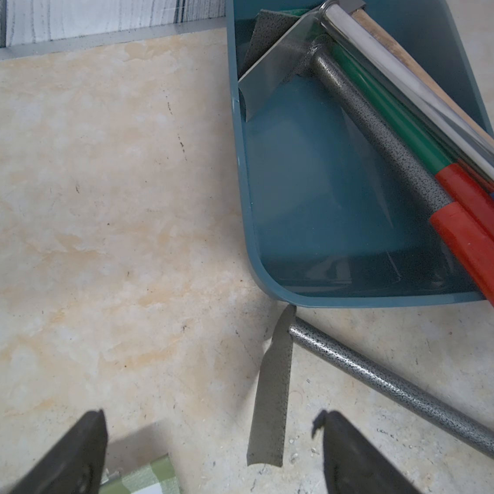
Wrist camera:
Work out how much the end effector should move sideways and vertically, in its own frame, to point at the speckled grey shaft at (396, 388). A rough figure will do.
You'd move 7 in right and 5 in down.

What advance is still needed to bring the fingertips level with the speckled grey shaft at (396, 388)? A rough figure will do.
5 in ahead.

